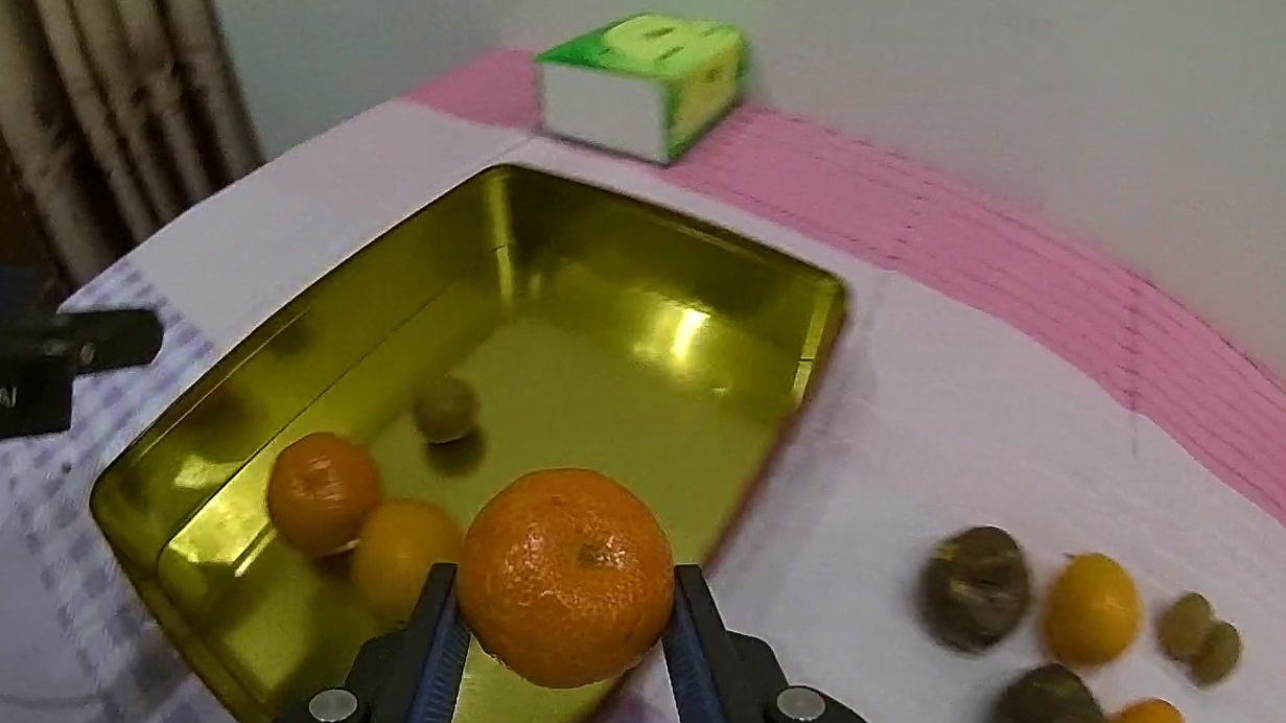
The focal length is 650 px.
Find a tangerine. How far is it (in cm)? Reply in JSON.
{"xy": [565, 575], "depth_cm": 10.1}
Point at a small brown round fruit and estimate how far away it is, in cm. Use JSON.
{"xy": [977, 588], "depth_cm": 16.8}
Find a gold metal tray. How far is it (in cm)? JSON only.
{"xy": [640, 344], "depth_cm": 27.1}
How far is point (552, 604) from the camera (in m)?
0.099
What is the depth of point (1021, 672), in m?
0.166
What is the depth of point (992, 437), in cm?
22.9
